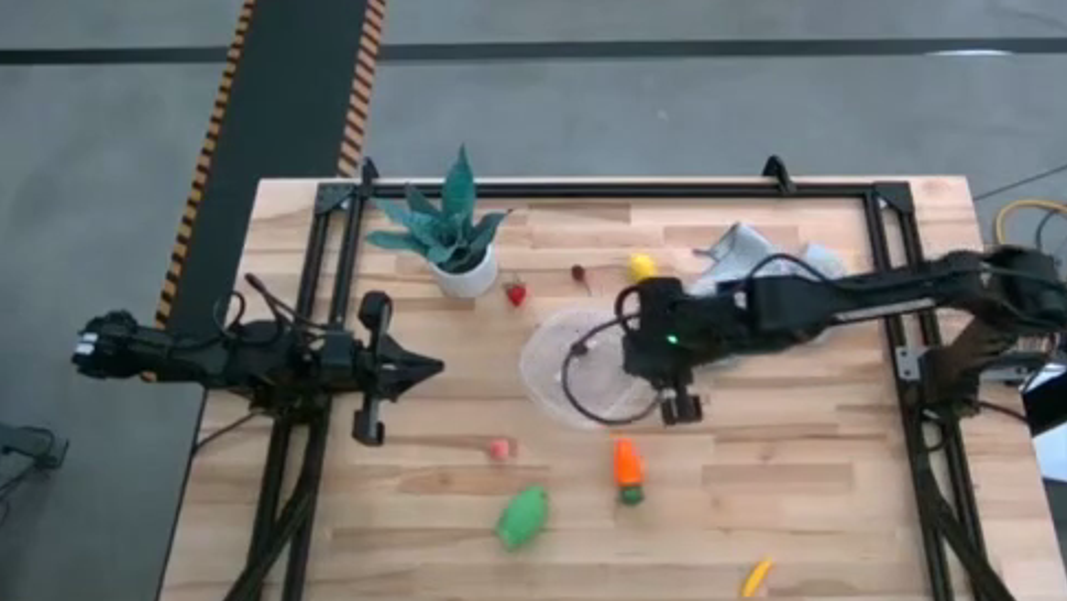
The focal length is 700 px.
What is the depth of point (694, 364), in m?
0.83
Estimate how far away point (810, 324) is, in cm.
70.4
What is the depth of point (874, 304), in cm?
68.7
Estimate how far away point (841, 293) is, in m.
0.71
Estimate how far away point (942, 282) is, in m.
0.67
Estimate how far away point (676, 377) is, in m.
0.86
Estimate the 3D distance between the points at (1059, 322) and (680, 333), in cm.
36.0
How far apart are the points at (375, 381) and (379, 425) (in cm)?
6.3
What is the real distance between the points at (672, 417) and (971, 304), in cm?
34.5
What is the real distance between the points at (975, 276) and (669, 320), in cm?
29.3
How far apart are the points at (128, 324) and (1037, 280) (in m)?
1.04
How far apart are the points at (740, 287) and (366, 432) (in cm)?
45.5
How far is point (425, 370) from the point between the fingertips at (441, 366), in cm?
2.0
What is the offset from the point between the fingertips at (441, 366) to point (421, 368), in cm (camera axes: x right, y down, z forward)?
-2.2, 0.2, -0.9
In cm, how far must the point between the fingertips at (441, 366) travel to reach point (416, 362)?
2.9
